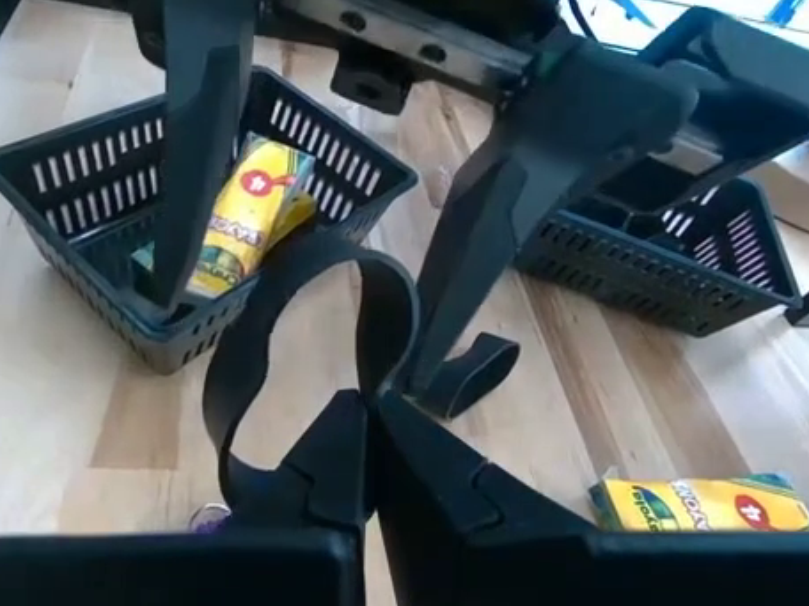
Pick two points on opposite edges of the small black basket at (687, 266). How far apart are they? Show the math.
Physical size ≈ 12.1 cm
Edges: (551, 280), (783, 249)
Size in pixels = √((783 - 551)² + (280 - 249)²) = 234 px
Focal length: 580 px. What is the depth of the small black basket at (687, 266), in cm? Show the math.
Distance = focal length × physical size / size in pixels = 580 × 12.1 / 234 = 30.0 cm
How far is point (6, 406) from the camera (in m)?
0.22
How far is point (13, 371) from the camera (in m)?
0.23
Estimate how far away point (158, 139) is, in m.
0.28
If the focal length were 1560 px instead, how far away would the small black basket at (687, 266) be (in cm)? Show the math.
Distance = focal length × physical size / size in pixels = 1560 × 12.1 / 234 = 80.7 cm
